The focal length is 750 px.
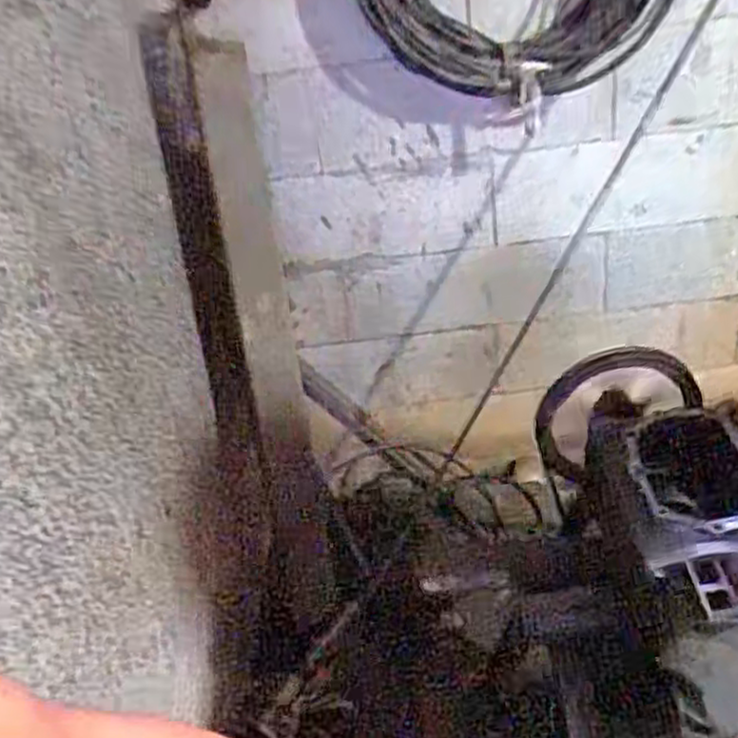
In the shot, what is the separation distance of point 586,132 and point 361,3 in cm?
46.8

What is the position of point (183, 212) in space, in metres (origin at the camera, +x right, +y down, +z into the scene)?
(-0.351, -0.296, 1.498)

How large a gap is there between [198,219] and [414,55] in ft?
1.68

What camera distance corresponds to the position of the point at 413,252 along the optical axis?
1599 mm

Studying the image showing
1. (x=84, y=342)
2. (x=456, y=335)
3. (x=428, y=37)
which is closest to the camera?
(x=84, y=342)

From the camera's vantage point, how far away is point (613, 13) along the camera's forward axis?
120.5 centimetres

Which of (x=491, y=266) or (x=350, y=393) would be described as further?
(x=350, y=393)

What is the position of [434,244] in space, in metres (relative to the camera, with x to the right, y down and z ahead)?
(0.139, -0.255, 1.569)

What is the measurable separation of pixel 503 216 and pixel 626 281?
0.32 meters

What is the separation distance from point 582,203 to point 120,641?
1.13 meters

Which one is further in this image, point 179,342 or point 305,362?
point 305,362

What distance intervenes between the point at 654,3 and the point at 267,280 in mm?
925

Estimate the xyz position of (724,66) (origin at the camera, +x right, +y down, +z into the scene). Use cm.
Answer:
(64.7, -54.9, 134.6)

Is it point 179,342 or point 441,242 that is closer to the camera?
point 179,342

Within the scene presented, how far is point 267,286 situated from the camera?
5.623ft

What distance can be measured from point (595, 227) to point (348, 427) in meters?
0.76

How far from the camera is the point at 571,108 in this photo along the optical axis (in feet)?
4.34

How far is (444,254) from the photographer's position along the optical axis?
1.60m

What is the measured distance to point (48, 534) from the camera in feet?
3.13

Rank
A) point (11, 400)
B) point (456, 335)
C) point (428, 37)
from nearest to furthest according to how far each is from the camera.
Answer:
point (11, 400), point (428, 37), point (456, 335)

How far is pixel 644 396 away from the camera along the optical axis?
98.2cm

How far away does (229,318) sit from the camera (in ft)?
4.89

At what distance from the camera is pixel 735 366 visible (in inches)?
68.02
